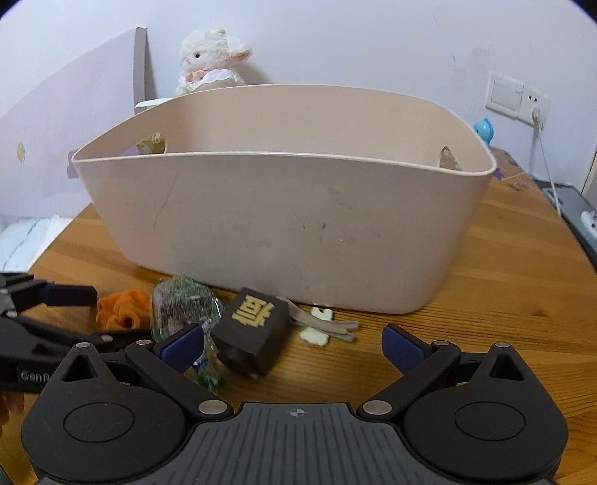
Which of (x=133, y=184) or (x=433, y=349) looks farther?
(x=133, y=184)

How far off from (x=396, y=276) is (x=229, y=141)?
26.3cm

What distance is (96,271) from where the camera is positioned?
0.232 meters

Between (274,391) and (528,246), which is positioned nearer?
(274,391)

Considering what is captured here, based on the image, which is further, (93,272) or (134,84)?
(134,84)

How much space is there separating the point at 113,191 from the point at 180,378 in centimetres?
13.9

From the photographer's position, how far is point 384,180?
10.5 centimetres

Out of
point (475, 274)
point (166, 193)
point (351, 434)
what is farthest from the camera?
point (475, 274)

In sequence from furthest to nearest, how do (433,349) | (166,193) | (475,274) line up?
(475,274) → (166,193) → (433,349)

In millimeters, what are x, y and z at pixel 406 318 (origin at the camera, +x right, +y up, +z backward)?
(78, -40, -185)

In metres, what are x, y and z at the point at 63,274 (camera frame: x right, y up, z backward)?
(-0.260, -0.014, -0.229)

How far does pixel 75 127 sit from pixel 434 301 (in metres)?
0.936

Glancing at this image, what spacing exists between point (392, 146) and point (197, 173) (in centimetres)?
22.8

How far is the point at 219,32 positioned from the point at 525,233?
0.602 meters

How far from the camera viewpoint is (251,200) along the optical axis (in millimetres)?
127

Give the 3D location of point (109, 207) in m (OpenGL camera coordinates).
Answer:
(-0.134, 0.038, -0.164)

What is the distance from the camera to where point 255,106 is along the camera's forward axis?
277 millimetres

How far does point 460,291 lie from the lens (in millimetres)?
201

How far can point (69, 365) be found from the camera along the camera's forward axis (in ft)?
0.200

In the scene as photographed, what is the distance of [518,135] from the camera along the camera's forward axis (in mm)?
436

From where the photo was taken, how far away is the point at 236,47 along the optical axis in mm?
396

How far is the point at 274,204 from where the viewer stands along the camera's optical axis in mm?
126

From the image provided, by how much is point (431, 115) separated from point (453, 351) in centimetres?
23.5
